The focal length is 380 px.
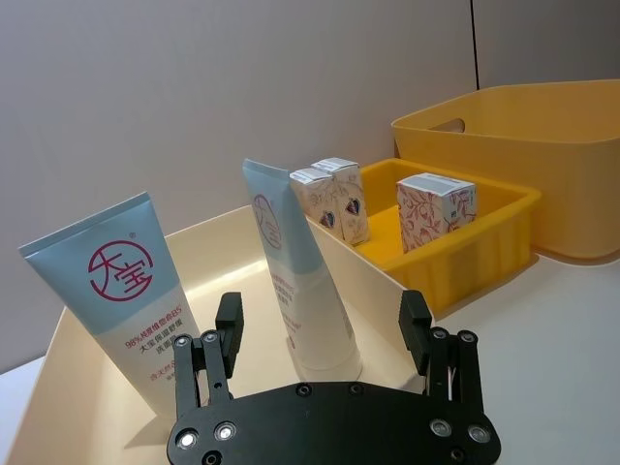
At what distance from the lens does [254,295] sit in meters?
0.438

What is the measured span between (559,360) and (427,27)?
44.4 cm

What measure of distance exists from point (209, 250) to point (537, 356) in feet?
1.185

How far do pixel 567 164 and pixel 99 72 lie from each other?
1.465 feet

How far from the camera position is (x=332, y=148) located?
1.685 ft

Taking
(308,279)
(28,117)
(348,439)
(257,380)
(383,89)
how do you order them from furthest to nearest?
(383,89) > (28,117) > (257,380) > (308,279) > (348,439)

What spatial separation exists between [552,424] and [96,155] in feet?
1.520

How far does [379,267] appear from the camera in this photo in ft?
0.924

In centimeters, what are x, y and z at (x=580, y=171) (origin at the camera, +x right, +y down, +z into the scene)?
(21.9, -5.0, 30.5)

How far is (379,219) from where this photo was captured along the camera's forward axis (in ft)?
1.741

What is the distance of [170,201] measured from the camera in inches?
17.85

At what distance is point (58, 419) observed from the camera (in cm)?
26.0

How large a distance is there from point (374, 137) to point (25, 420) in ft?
1.549

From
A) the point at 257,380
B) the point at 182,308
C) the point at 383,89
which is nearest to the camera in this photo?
the point at 182,308

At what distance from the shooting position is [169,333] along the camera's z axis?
0.256 meters

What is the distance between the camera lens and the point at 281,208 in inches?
8.50

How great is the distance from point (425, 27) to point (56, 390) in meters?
0.572

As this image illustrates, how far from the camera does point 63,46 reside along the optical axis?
369mm

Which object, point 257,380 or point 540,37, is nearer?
point 257,380

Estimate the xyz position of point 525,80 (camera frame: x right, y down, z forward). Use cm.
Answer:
(34.6, -24.6, 60.4)

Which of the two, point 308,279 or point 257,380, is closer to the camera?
point 308,279

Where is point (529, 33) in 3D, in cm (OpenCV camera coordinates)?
(33.8, -30.8, 57.8)

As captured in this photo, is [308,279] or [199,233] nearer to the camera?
[308,279]
